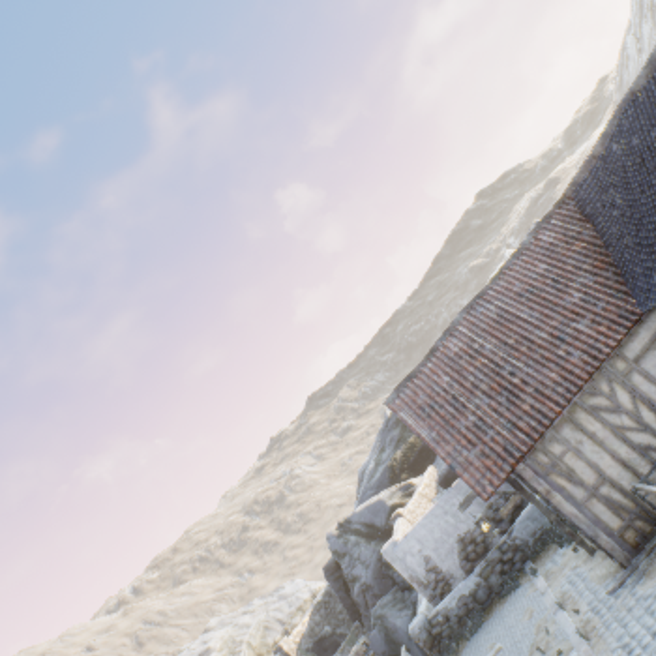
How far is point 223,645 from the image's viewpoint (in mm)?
36387

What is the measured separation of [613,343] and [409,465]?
75.3 ft

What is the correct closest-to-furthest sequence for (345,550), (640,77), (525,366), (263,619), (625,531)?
(640,77)
(625,531)
(525,366)
(345,550)
(263,619)

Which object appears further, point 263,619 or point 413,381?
point 263,619

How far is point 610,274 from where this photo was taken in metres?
14.3

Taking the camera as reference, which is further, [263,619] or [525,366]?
[263,619]

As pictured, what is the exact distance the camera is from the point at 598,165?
45.6ft

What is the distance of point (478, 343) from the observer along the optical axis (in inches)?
620

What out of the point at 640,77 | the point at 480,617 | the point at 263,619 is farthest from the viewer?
the point at 263,619

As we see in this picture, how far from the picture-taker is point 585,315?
46.0 feet

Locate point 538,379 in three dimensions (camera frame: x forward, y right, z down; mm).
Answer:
(13923, 4832, 1099)

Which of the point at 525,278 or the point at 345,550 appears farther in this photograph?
the point at 345,550

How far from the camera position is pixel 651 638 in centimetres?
1053

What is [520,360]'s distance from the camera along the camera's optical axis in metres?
14.6

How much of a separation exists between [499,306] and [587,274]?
2.33 meters

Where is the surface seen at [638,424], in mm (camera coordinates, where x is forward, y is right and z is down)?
(13060, 6612, 1976)

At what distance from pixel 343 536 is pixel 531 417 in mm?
20070

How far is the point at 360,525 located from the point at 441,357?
16.9 m

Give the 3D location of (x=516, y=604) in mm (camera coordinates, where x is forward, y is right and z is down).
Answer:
(17012, 5095, 7346)

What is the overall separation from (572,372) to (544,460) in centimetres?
202

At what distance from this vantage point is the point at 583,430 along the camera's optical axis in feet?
43.3

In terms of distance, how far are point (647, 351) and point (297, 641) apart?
23.4 m

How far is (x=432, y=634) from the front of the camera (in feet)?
63.5
